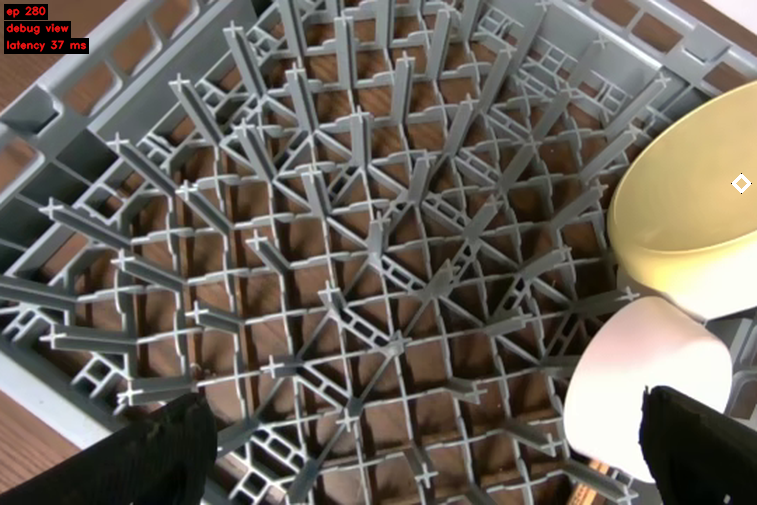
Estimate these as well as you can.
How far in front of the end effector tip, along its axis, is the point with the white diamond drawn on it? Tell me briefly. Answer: Estimated 19.4cm.
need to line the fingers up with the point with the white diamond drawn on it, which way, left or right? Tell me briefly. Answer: Right, judging by the image.
